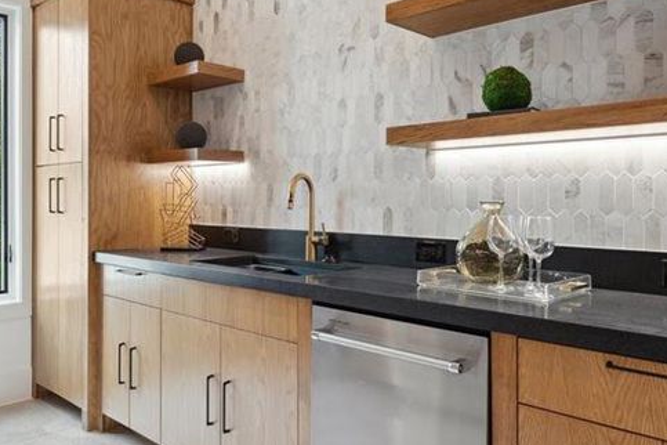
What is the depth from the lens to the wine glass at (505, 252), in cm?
178.7
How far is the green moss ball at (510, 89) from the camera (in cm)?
194.1
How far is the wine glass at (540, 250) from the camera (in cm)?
178.8
